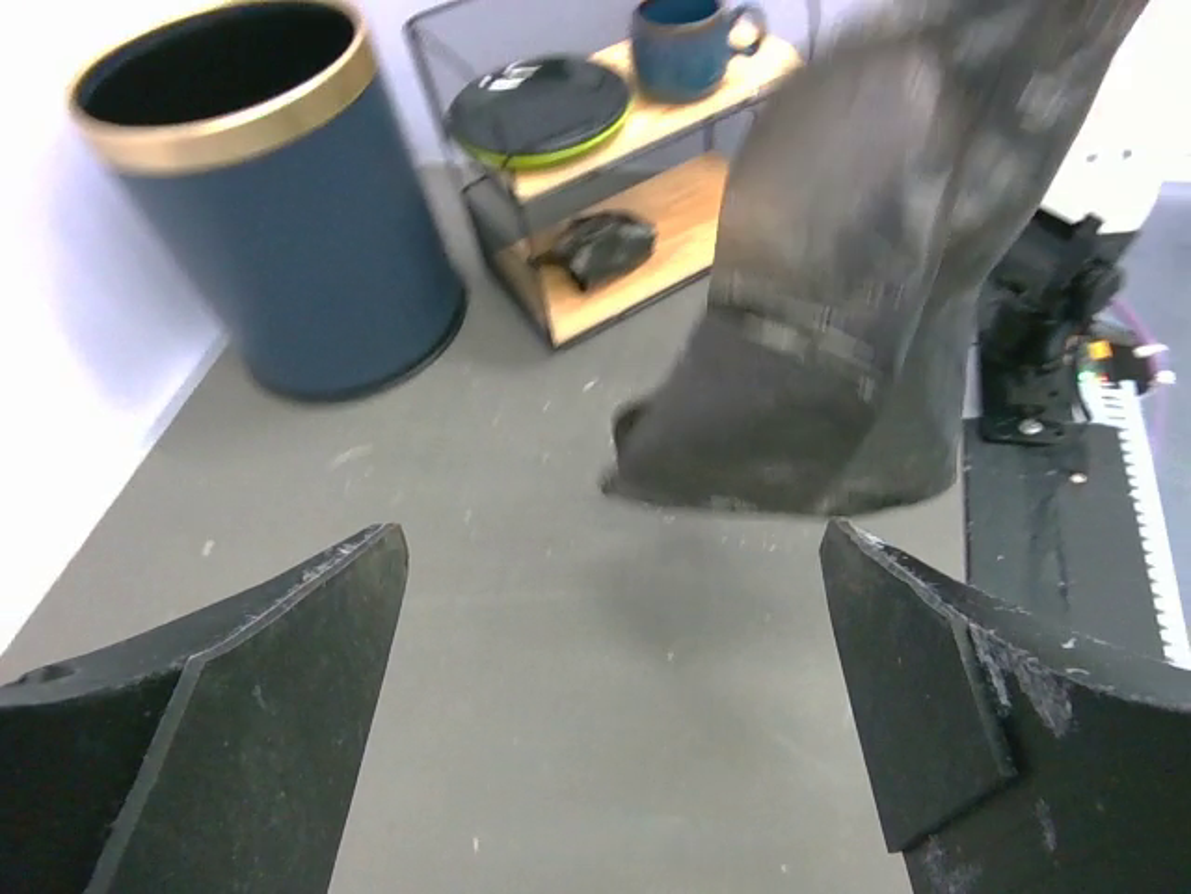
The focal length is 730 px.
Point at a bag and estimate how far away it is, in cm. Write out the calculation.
Location: (856, 297)
Edge pixels: (727, 184), (979, 287)
Size in the image = sqrt((979 - 727)^2 + (287 - 184)^2) = 272 px
True size: about 8.2 cm
Distance = focal length * true size / size in the image = 730 * 8.2 / 272 = 22.0 cm
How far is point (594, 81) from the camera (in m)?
0.584
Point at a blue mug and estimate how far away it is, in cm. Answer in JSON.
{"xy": [685, 41], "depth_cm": 55.9}
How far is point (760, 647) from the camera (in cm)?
49.5
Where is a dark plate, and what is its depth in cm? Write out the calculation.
Location: (538, 107)
Edge pixels: (454, 141), (627, 83)
Size in the image = sqrt((627 - 454)^2 + (141 - 83)^2) = 182 px
True size: about 14.6 cm
Distance = focal length * true size / size in the image = 730 * 14.6 / 182 = 58.6 cm
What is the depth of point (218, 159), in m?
0.483
